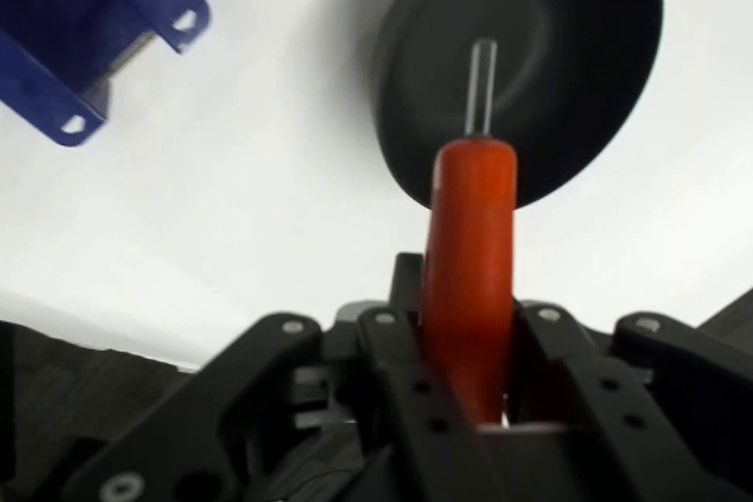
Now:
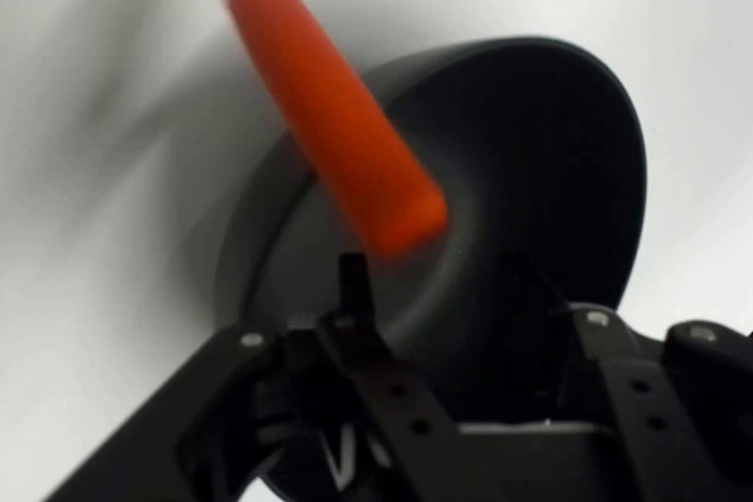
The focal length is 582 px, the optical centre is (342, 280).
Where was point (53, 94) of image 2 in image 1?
out of view
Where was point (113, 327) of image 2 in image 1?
[313, 112]
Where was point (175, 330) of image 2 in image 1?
[345, 116]
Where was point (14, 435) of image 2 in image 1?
[265, 169]
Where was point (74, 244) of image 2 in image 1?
[295, 62]
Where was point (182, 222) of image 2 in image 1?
[349, 50]
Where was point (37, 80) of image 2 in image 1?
out of view
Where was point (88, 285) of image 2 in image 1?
[301, 86]
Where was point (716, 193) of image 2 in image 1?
out of view
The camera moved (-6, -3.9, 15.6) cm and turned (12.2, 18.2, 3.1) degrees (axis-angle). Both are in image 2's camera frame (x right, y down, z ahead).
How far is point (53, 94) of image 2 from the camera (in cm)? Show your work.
Match in image 1: out of view, so can't triangulate
Depth ≈ 15.7 cm
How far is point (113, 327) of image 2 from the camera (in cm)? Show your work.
Match in image 1: (313, 112)
Lens distortion: small
With the camera's turn undone = (313, 112) rotated by (-12.2, -18.2, -3.1) degrees = (116, 241)
Shift in y = 241 - 327 = -86 px
Pixels from centre = 241 - 280 = -39 px
Depth = (focal length · move down - pixels from centre · move ahead) / shift = (582 · (-3.9) - (-39) · 15.6) / (-86) = (-2269.8 - (-608.4)) / (-86) = -1661.4 / (-86) = 19.3 cm
